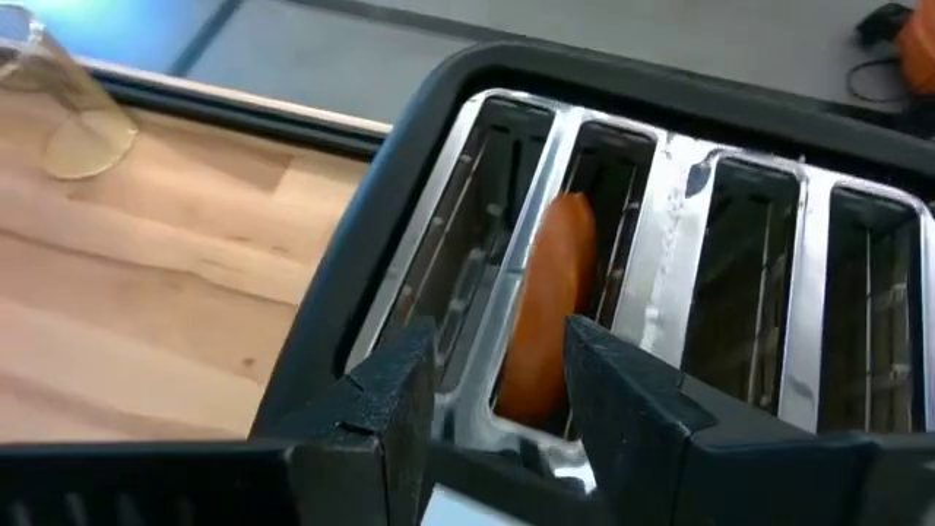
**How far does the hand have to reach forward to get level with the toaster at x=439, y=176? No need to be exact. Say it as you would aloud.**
ten centimetres

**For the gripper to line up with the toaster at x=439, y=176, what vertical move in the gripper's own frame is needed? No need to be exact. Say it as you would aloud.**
two centimetres up

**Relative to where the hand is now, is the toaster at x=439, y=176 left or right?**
left

